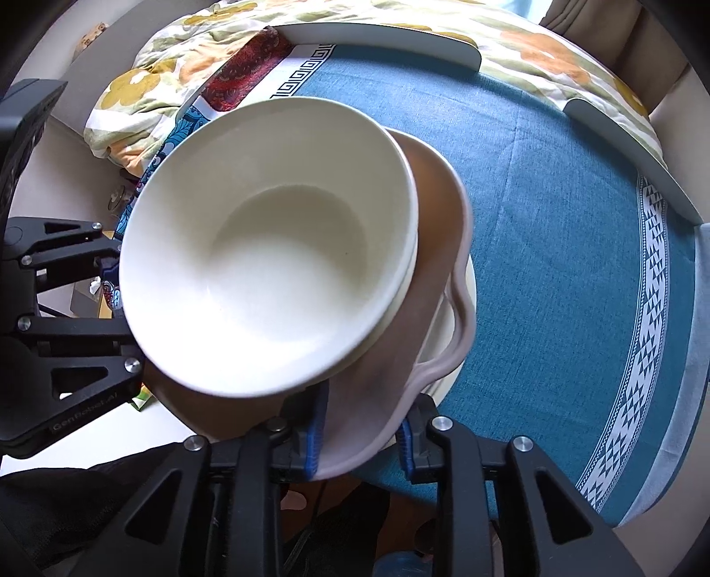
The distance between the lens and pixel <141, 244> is 8.7cm.
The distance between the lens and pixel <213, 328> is 11.1cm.
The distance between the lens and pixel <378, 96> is 20.1cm.
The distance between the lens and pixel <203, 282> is 12.0cm.
